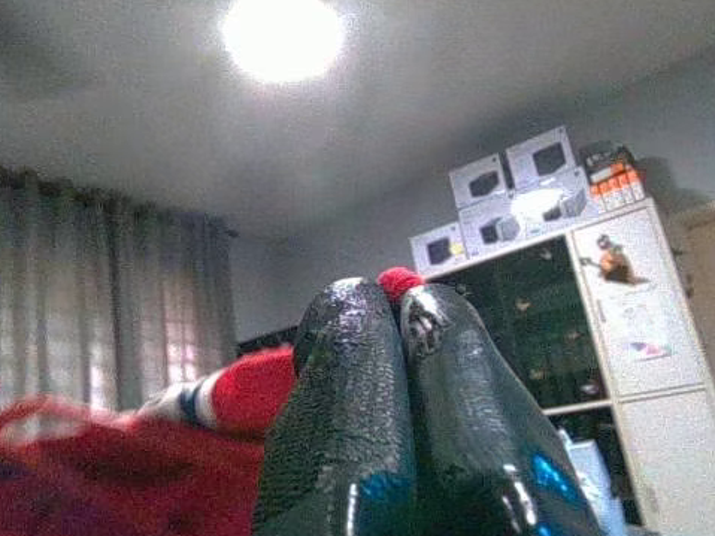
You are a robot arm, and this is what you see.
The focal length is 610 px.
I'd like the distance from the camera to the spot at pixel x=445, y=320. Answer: 79 mm
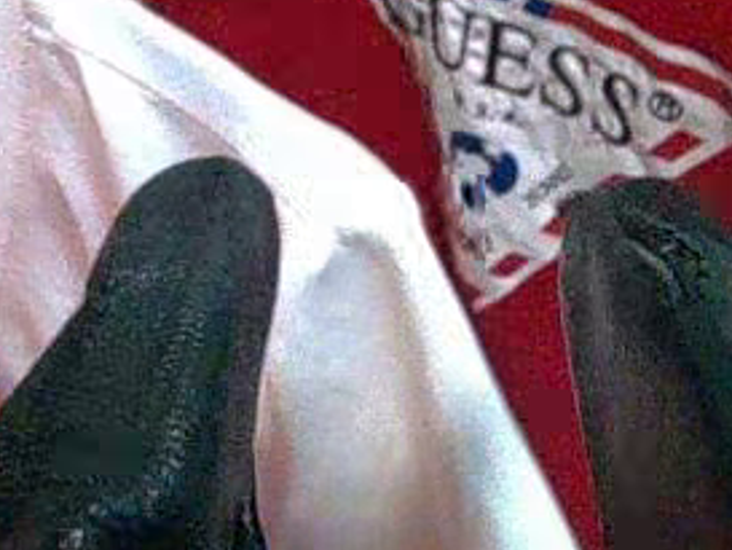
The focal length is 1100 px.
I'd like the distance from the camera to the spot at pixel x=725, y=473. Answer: 67 mm
